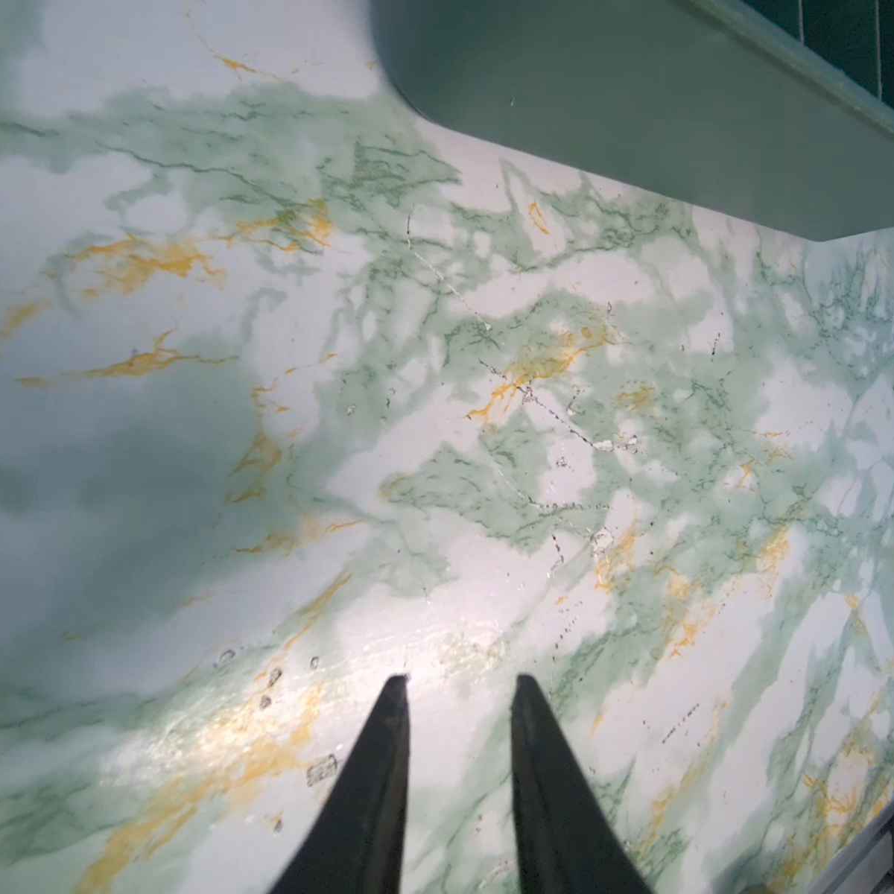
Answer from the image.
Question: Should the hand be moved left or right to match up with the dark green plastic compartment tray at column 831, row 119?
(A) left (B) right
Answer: B

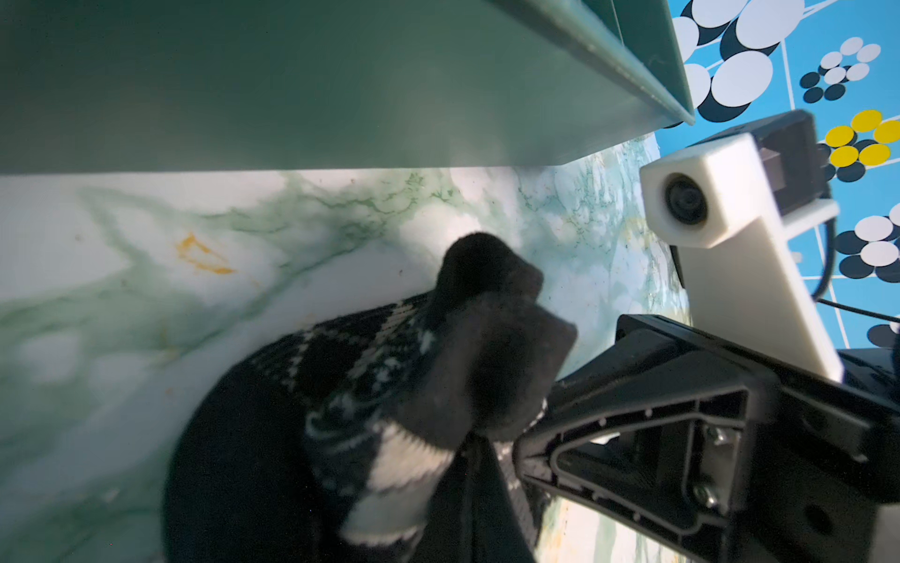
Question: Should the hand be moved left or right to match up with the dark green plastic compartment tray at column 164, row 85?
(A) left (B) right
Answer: A

